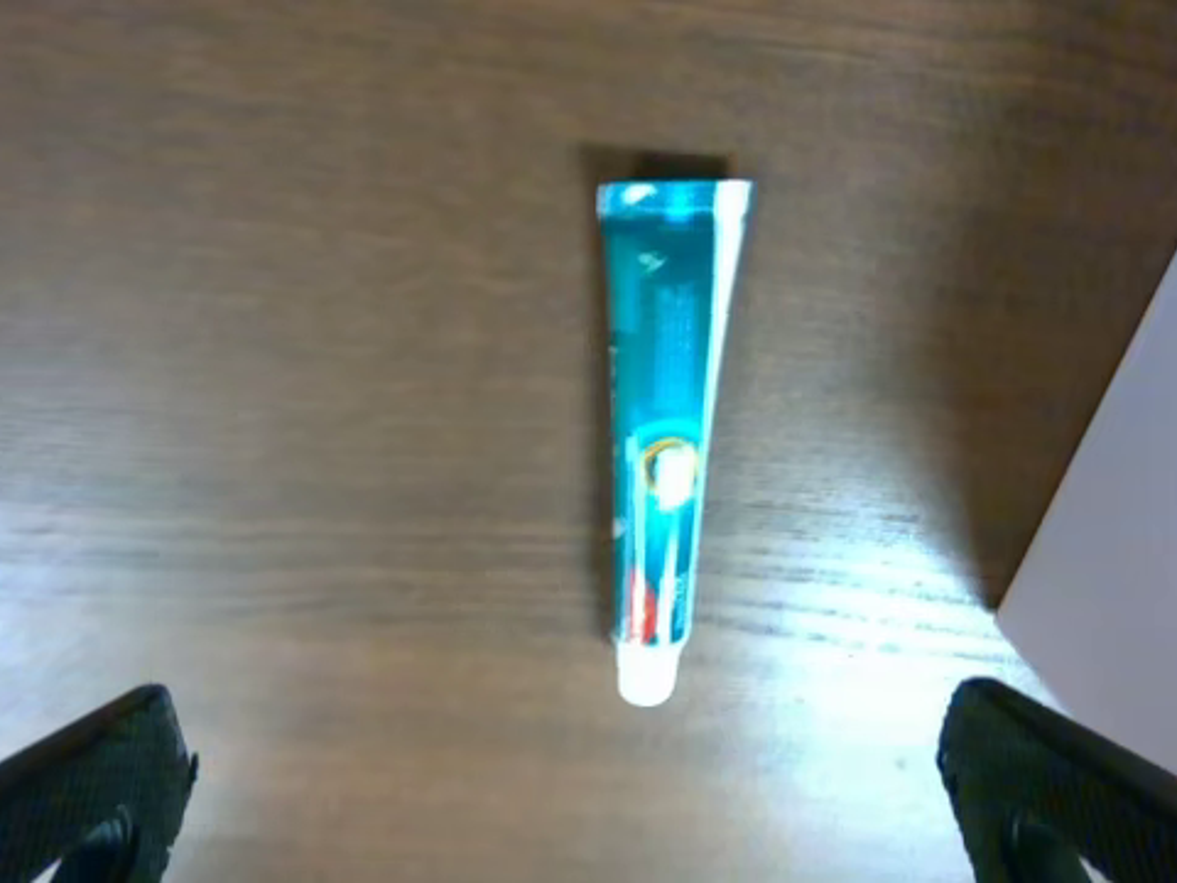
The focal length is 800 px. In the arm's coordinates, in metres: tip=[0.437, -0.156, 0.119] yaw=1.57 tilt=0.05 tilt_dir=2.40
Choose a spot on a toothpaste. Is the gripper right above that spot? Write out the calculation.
Toothpaste: pixel (663, 420)
Where the gripper would land: (554, 376)
Gap right in the image: about 0.026 m
Gap up in the image: about -0.005 m
Image right, in the arm's axes = (cos(yaw), sin(yaw)) = (cos(1.57), sin(1.57)) = (0.001, 1.000)
Image up, in the arm's axes = (-sin(yaw), cos(yaw)) = (-1.000, 0.001)
Move = gap right * image right + gap up * image up = 0.026 * (0.001, 1.000) + (-0.005) * (-1.000, 0.001) = (0.005, 0.026) m
Target = tip + move = (0.437, -0.156) + (0.005, 0.026) = (0.442, -0.130) m
Length of the move = sqrt(0.005^2 + 0.026^2) = 0.026 m
Lined up (within 0.02 m)? 0.026 >= 0.02, so no
